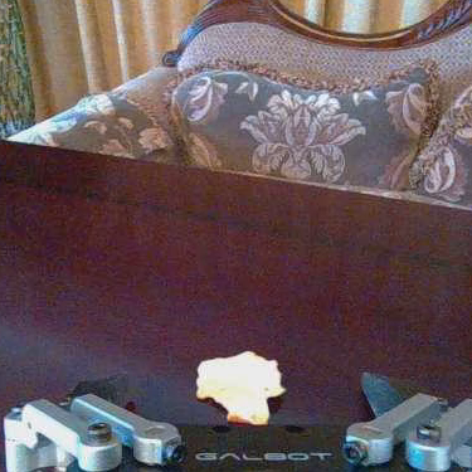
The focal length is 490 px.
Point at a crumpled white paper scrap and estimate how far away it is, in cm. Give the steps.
Pixel: (241, 385)
Endpoints: (197, 385), (285, 390)
Apparent size = sqrt((285 - 197)^2 + (390 - 385)^2) = 88 px
True size ≈ 3.8 cm
Distance from the camera = focal length * true size / apparent size = 490 * 3.8 / 88 = 21.2 cm
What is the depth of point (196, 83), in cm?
132.8
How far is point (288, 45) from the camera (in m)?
1.410
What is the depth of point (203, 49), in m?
1.483
